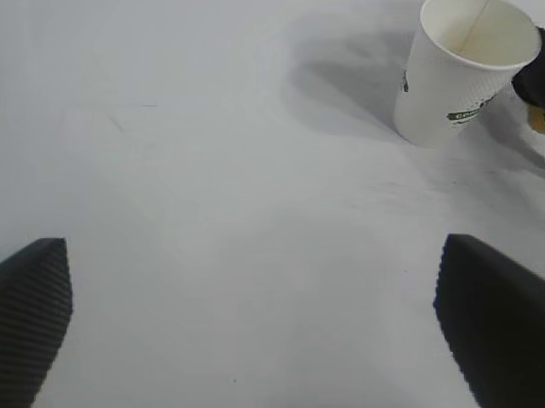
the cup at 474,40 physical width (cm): 7.8
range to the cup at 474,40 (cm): 45.1
